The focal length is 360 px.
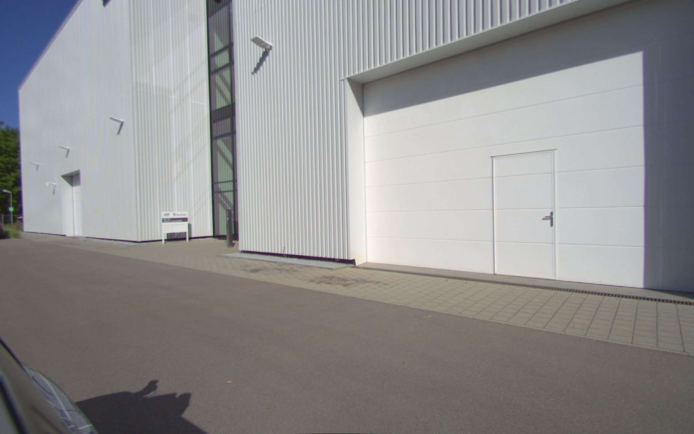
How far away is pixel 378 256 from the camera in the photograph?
885 centimetres

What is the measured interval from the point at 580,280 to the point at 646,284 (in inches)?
33.5

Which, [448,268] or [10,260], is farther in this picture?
[10,260]

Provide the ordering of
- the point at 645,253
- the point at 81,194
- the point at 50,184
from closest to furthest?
the point at 645,253 < the point at 81,194 < the point at 50,184

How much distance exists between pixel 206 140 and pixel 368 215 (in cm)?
1412

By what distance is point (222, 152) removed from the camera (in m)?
20.6

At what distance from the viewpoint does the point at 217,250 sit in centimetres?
1411

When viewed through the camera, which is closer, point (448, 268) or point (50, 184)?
point (448, 268)

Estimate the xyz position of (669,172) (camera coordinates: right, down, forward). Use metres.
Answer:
(4.86, -0.62, 5.34)

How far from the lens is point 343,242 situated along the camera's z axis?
8.70 meters

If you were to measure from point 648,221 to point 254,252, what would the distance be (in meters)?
9.26

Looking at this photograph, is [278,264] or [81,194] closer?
[278,264]

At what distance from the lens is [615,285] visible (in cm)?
579

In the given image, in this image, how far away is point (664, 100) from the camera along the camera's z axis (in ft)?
17.6

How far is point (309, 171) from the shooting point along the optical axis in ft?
30.8

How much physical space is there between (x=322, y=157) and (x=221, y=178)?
13.0 meters

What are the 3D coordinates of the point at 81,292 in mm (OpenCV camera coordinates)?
(-5190, 1482, 7201)

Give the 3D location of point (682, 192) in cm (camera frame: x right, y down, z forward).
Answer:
(500, -33, 528)

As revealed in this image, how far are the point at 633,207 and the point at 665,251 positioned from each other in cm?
75

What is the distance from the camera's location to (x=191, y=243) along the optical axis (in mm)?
18220

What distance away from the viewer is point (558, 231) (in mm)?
6306

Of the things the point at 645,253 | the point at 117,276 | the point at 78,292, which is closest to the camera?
the point at 645,253

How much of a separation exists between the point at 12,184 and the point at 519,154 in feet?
204
